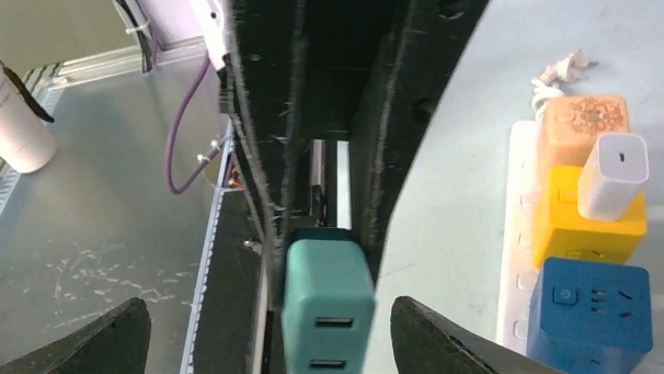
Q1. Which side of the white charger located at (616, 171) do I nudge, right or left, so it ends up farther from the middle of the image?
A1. left

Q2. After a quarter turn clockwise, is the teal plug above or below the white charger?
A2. above

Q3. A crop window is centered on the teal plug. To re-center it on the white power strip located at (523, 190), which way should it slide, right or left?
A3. right

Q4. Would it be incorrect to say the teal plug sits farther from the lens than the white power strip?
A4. yes

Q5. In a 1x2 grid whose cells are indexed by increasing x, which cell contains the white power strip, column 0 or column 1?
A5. column 1

